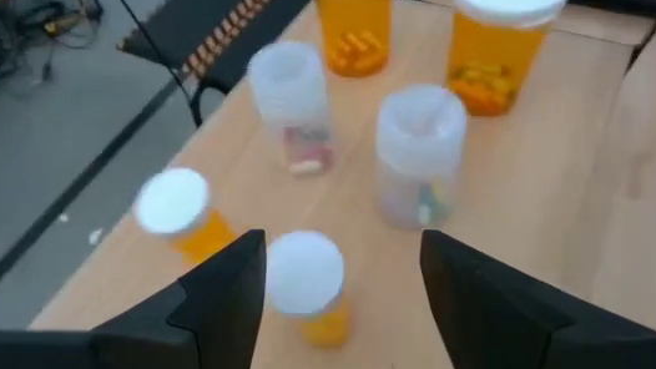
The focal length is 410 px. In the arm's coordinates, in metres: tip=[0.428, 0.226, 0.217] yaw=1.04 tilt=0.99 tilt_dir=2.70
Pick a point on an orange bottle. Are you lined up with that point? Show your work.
Orange bottle: pixel (308, 283)
Spot straight below the gripper: (344, 267)
Error right in the image ~ -0.010 m
Error up in the image ~ -0.004 m
Image right, in the arm's axes = (cos(yaw), sin(yaw)) = (cos(1.04), sin(1.04)) = (0.506, 0.862)
Image up, in the arm's axes = (-sin(yaw), cos(yaw)) = (-0.862, 0.506)
Move = error right * image right + error up * image up = -0.010 * (0.506, 0.862) + (-0.004) * (-0.862, 0.506) = (-0.002, -0.011) m
Target = tip + move = (0.428, 0.226) + (-0.002, -0.011) = (0.426, 0.215) m
Length of the move = sqrt((-0.002)**2 + (-0.011)**2) = 0.011 m
Lined up (within 0.02 m)? 0.011 < 0.02, so yes
